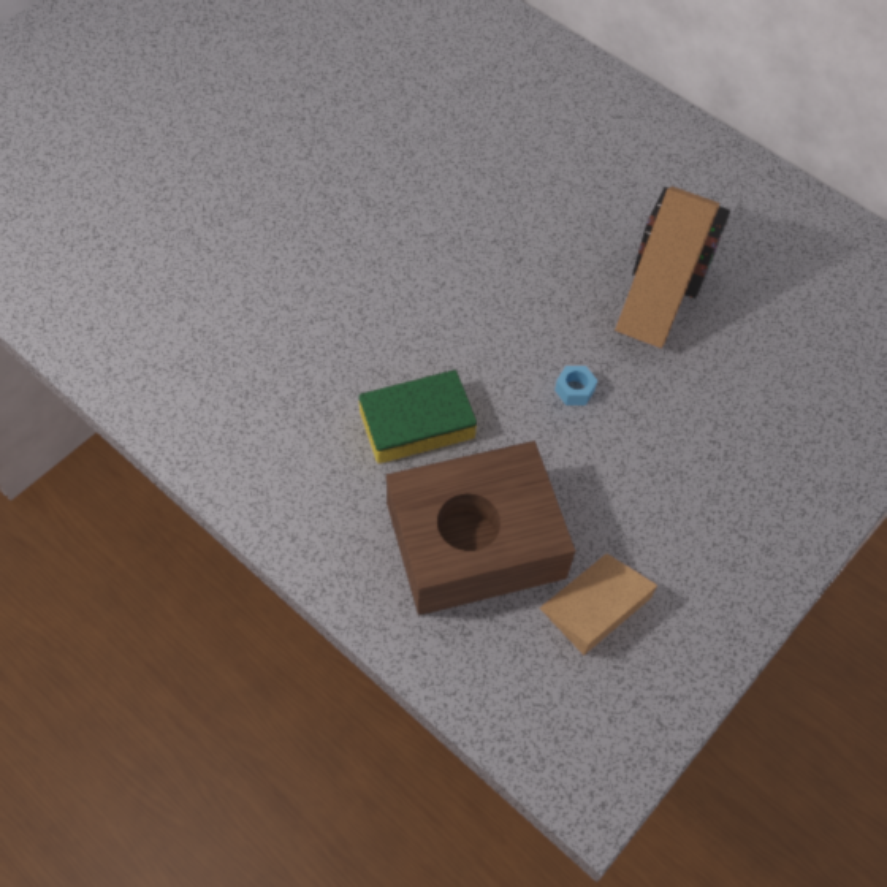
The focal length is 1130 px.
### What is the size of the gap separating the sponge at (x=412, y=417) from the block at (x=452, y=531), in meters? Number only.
0.04

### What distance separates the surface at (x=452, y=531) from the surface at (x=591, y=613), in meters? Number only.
0.13

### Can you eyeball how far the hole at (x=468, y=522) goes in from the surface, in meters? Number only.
0.03

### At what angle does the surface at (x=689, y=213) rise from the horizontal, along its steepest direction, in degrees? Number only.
52

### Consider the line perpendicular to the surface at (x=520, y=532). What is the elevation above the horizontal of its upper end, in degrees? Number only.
90

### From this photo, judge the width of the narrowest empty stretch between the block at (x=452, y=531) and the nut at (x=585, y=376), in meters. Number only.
0.08

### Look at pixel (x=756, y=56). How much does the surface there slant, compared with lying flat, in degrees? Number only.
90

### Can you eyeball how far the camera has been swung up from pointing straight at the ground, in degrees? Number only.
30

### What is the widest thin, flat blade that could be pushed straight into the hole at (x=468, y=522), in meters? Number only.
0.05

